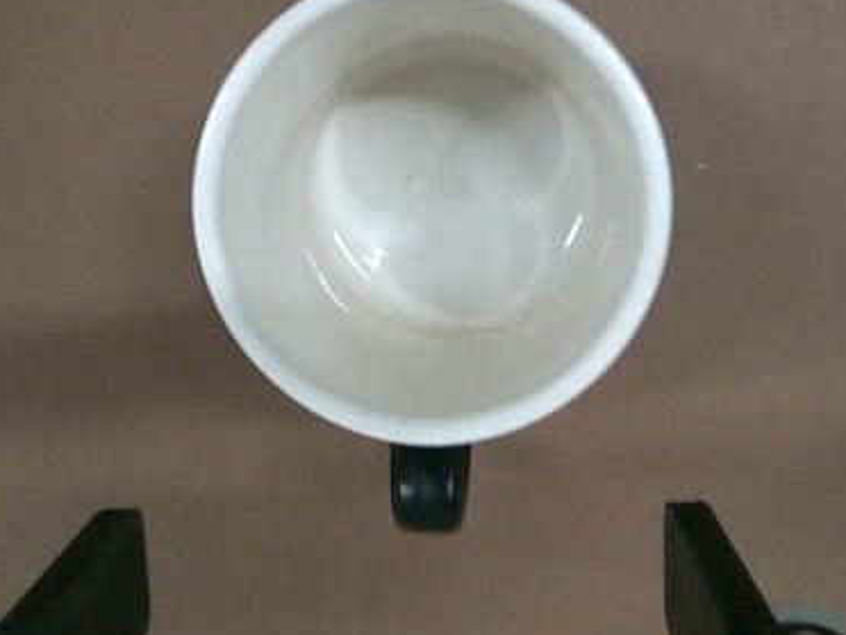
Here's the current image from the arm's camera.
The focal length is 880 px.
left/right + up/down from the gripper axis to the cup
(in cm) Tell me briefly.
=> About 0.2 centimetres to the right and 4.8 centimetres up.
Along the approach axis only, how far from the fingertips to the cup (cm)? Tell me briefly.
=> Around 8.5 centimetres forward.
